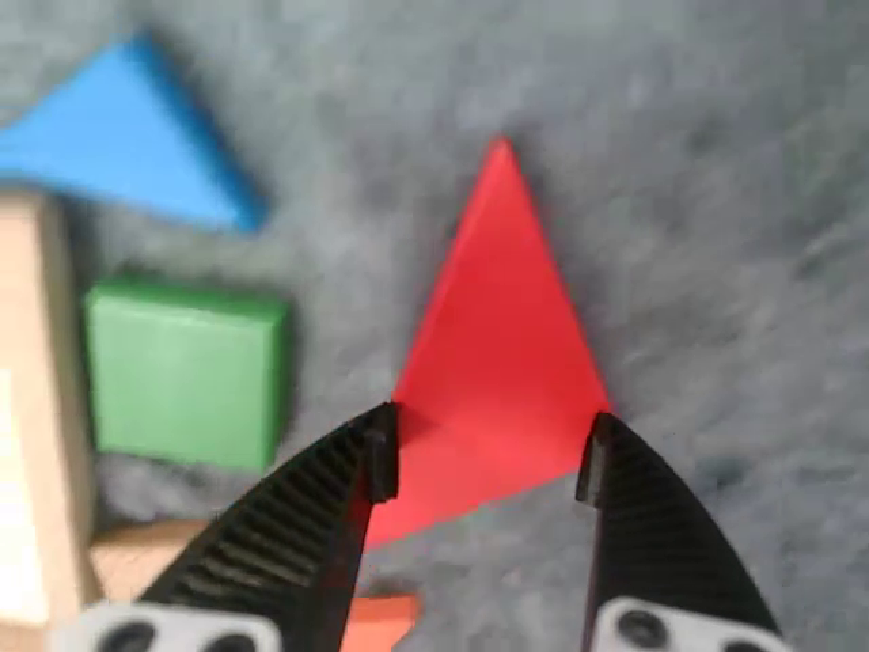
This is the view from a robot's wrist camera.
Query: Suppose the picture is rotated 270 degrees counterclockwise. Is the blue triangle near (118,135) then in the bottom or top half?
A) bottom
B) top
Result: B)
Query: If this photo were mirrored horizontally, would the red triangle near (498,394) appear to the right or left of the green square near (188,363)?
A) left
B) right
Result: A)
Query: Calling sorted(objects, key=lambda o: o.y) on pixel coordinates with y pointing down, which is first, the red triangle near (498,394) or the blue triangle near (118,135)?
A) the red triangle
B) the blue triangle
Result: B)
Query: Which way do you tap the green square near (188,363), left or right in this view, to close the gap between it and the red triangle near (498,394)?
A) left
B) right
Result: B)
